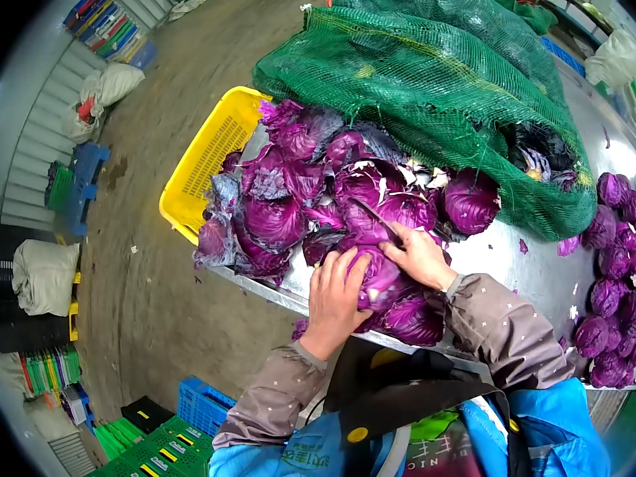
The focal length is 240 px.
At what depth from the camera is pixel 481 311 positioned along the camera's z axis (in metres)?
0.23

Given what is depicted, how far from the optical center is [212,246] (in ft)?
1.65

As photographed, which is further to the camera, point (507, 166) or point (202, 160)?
point (202, 160)

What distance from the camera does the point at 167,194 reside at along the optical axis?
0.82 m

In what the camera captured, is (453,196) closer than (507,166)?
No

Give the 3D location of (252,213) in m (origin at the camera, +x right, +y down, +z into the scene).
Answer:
(-0.127, -0.048, 0.460)

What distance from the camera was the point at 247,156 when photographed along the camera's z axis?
51.9cm

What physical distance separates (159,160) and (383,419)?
6.822 ft

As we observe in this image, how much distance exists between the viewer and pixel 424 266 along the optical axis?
308 mm

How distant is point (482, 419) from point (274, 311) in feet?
4.11

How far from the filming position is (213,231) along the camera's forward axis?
1.664 ft

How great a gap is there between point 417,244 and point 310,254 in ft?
0.66

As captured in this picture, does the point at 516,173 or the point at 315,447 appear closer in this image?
the point at 315,447

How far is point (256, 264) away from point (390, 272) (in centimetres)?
24.0

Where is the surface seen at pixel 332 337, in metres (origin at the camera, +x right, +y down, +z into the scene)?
(0.018, 0.136, 0.317)

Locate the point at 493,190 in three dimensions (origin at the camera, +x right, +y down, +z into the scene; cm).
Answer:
(32.6, -9.2, 36.2)

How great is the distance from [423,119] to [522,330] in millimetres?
330

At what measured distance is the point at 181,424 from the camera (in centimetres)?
113.1

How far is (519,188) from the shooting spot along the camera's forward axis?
31.5 centimetres

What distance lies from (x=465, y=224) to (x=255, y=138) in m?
0.49

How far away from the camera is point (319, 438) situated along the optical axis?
8.33 inches

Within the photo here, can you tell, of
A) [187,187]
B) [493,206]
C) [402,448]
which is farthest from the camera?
[187,187]

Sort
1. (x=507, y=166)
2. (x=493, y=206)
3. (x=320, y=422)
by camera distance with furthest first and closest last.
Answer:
(x=493, y=206), (x=507, y=166), (x=320, y=422)
